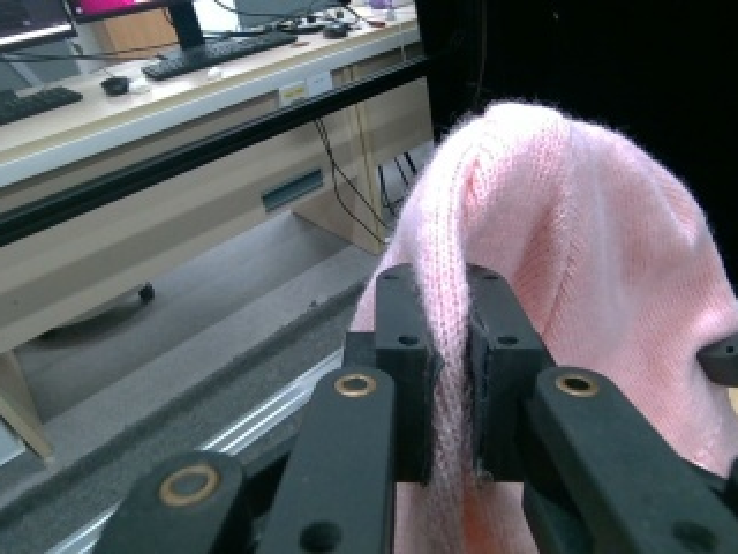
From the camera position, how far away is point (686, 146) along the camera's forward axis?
1.014 meters

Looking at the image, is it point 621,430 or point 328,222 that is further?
point 328,222

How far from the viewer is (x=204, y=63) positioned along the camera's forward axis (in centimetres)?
136.1

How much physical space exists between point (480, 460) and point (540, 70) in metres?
1.261

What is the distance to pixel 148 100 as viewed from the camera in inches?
46.06

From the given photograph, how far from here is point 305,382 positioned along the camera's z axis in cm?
136.8

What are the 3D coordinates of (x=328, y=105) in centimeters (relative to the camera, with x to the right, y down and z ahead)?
(-8.7, -37.4, 109.1)

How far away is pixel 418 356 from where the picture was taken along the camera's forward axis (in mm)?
79

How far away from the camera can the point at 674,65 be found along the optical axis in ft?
3.118

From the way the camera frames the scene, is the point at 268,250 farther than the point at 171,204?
Yes

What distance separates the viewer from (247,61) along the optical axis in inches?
53.75

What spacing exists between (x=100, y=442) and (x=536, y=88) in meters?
1.416

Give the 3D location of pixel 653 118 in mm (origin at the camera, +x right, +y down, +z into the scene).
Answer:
(604, -335, 1035)

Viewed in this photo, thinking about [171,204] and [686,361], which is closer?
[686,361]

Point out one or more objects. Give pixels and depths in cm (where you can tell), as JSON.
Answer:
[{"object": "knit fabric", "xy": [575, 252]}, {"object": "desk", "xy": [127, 128], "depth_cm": 111.1}]

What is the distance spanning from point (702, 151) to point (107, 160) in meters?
1.264

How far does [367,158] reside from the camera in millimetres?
1643

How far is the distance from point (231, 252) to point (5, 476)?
3.246 ft
